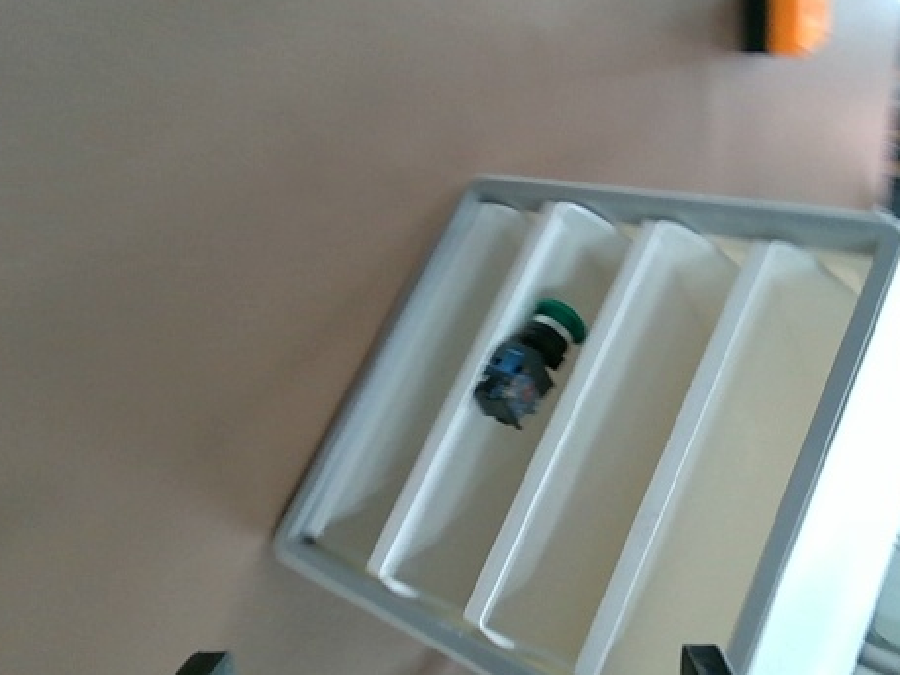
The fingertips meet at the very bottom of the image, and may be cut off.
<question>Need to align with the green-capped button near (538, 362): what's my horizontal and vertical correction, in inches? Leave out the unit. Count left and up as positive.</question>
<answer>(-1.0, 1.8)</answer>
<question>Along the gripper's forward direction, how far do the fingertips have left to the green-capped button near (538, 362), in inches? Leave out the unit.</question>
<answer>11.8</answer>
